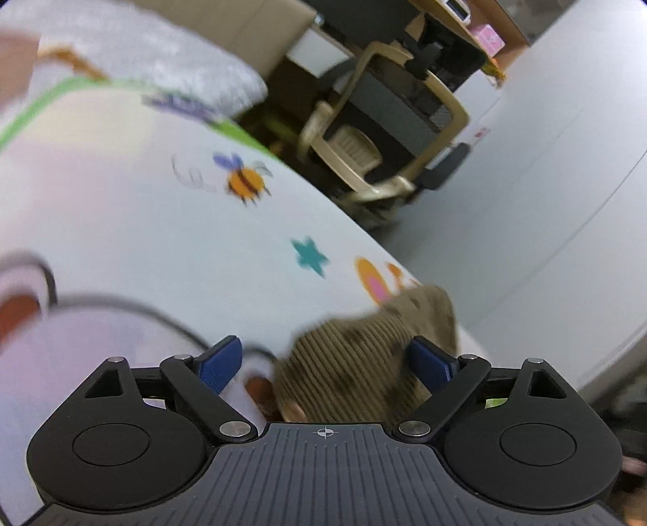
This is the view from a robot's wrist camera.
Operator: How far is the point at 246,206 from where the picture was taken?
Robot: Depth: 27.8cm.
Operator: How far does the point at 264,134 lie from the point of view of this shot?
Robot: Roughly 139.5cm from the viewpoint.
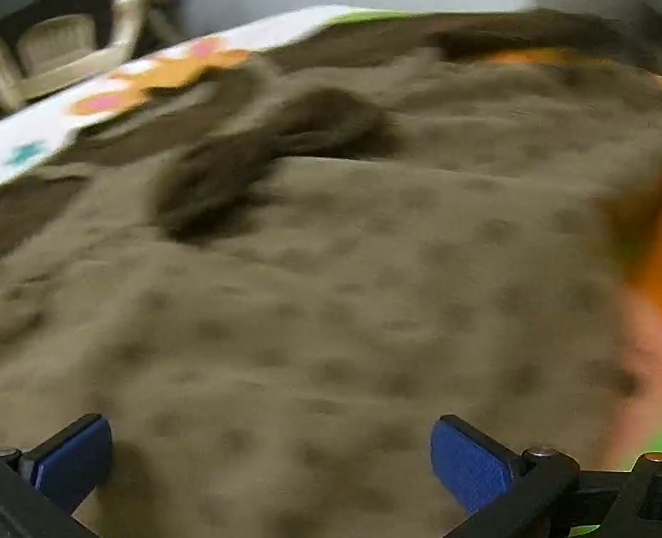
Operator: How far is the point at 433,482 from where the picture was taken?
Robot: Depth: 14.5cm.
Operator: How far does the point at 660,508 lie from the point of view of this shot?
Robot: Roughly 8.0cm from the viewpoint.
